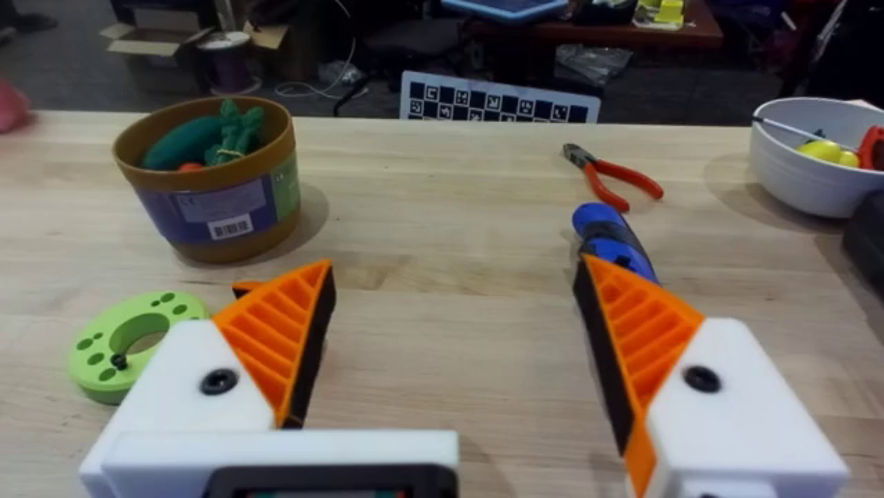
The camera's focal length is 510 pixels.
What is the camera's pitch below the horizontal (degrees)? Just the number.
40
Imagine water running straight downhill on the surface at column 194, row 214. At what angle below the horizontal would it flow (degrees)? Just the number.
86
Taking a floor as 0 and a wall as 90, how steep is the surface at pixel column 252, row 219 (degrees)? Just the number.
84
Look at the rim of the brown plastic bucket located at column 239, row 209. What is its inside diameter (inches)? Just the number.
5.4
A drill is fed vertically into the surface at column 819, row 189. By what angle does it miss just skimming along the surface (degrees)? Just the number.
23
